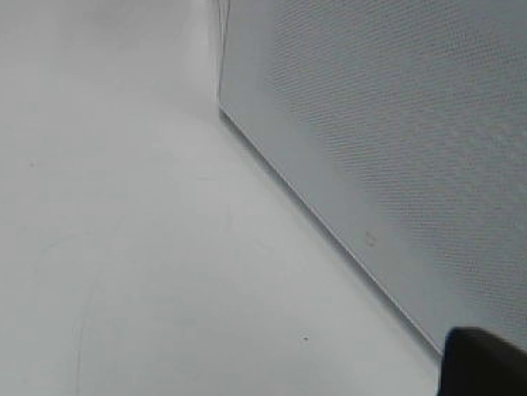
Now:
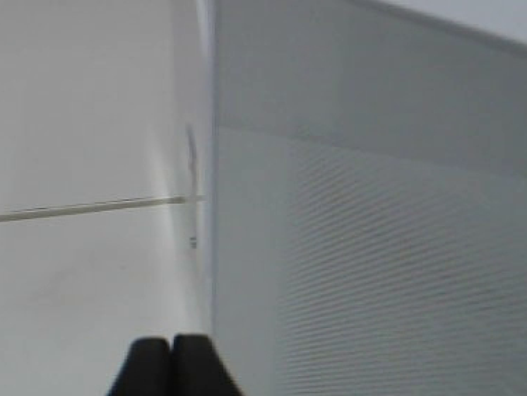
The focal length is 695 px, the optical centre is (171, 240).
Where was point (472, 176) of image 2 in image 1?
out of view
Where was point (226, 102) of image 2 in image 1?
out of view
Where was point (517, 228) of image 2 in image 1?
out of view
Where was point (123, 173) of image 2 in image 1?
out of view
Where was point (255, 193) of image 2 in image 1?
out of view
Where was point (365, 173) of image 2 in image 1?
out of view
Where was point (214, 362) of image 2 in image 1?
on the gripper
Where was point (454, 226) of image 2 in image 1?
out of view
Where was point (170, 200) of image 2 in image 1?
out of view
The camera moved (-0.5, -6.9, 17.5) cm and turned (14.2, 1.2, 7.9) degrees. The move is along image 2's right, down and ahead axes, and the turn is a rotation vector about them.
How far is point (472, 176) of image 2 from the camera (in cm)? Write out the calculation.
Same point in image 1: out of view, so can't triangulate
Depth: about 18.8 cm
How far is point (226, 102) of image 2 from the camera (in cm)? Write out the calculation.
Same point in image 1: out of view, so can't triangulate
Depth: about 26.7 cm
